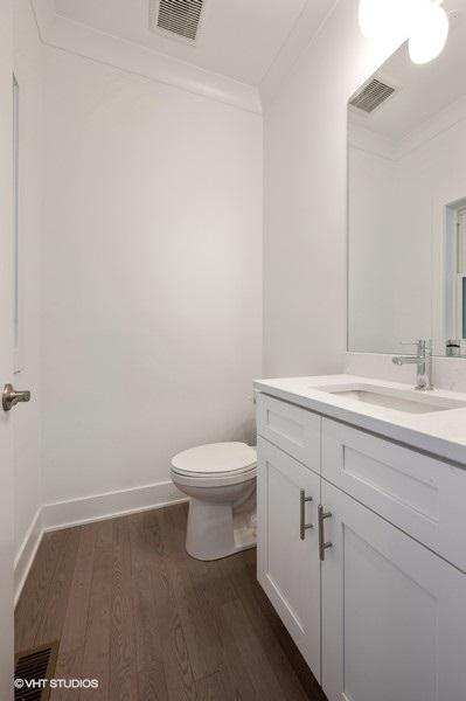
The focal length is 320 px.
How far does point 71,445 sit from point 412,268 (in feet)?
5.92

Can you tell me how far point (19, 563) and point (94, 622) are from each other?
0.41m

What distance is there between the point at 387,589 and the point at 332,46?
2.08 m

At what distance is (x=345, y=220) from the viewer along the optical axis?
1430 mm

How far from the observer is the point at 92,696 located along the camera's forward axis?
891 millimetres

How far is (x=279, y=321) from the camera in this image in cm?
196

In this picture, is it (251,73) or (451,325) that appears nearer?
(451,325)

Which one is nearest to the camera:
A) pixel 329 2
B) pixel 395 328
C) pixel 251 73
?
pixel 395 328

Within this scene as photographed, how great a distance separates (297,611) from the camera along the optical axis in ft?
3.03

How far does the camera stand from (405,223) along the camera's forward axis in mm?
1186

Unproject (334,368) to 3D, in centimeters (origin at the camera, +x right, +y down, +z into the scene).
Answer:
(48, 9, 150)

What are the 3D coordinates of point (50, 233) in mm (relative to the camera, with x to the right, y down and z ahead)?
(-933, -601, 1624)

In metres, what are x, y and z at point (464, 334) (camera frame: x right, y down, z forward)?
(0.73, -0.05, 1.00)

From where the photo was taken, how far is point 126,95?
1766mm

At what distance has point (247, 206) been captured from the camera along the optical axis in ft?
6.89

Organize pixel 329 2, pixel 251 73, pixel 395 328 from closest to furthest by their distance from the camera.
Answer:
pixel 395 328
pixel 329 2
pixel 251 73

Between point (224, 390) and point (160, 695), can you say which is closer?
point (160, 695)

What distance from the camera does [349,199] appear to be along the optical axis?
1.41 metres

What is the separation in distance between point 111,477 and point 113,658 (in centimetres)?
89

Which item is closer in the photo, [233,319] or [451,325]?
[451,325]

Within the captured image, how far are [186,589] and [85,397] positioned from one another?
1.04 metres

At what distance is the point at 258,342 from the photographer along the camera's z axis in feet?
7.07

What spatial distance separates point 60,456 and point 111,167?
1580mm
